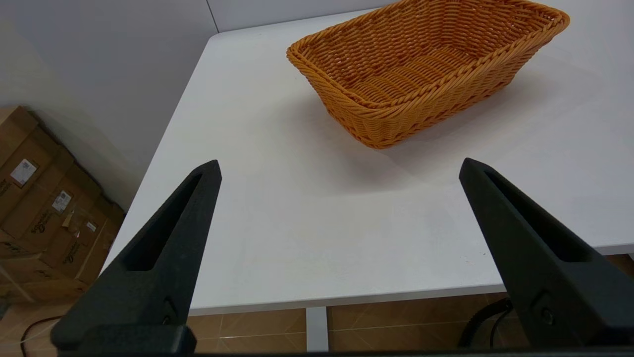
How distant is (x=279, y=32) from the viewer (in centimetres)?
63.0

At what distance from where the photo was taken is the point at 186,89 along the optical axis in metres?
0.535

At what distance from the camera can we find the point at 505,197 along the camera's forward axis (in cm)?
9.7

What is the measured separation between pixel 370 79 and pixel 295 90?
11.4cm

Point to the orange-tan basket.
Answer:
(426, 69)

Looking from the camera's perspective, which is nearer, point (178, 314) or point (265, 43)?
point (178, 314)

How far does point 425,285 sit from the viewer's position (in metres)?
0.270

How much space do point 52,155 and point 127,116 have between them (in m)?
0.267

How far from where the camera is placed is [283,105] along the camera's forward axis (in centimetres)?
46.9

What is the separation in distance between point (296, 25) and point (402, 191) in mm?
467

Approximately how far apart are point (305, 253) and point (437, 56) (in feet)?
1.251

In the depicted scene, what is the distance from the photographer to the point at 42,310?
108.7cm

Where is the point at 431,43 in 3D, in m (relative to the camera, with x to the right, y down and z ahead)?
(0.175, -0.223, 0.510)

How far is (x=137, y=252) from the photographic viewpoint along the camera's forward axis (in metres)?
0.080

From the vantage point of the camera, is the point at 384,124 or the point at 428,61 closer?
the point at 384,124

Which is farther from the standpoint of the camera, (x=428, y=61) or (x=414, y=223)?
(x=428, y=61)

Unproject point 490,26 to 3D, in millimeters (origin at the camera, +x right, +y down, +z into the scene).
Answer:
(235, -218, 441)

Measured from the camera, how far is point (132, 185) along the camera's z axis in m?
1.042
